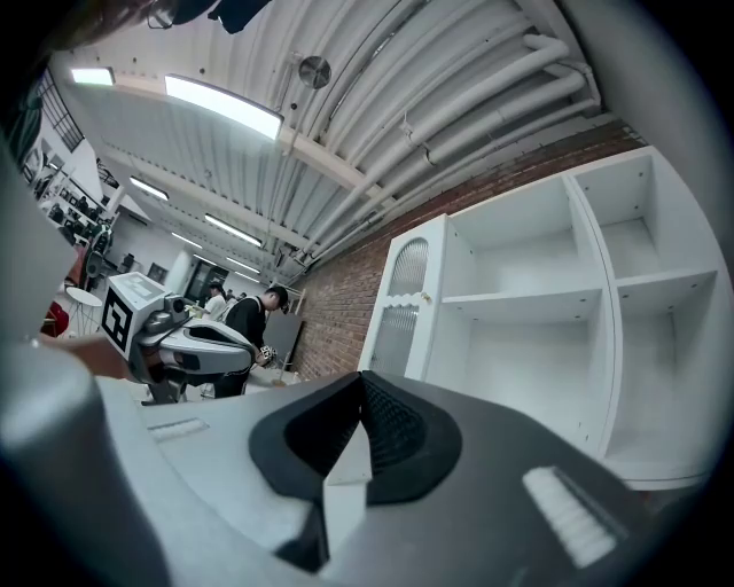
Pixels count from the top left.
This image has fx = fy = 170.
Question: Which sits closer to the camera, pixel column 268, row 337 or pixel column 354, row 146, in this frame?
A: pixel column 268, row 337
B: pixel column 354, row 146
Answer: B

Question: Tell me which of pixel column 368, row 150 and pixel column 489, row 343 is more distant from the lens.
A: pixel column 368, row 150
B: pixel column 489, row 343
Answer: A

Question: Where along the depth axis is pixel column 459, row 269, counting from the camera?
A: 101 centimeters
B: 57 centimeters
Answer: B

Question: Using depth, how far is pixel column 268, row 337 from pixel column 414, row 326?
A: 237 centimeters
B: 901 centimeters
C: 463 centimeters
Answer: A

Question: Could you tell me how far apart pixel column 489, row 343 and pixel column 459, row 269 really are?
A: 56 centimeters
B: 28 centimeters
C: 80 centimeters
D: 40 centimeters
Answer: B

